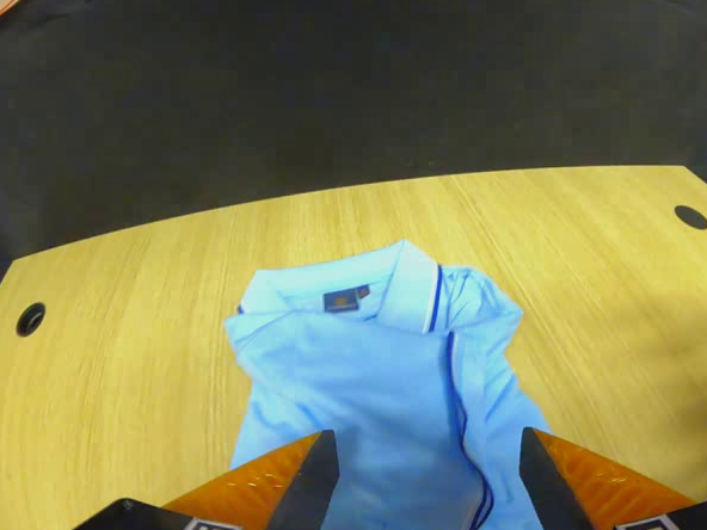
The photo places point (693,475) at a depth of 14.8 cm.
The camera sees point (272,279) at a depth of 34.9 cm.
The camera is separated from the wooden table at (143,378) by 28.7 cm.
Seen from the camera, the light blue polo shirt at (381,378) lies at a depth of 25.0 cm.
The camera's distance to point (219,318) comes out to 33.3 cm.
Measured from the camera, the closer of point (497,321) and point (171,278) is point (497,321).
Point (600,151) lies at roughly 43.2 cm from the camera.
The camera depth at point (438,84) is 36.0 cm.
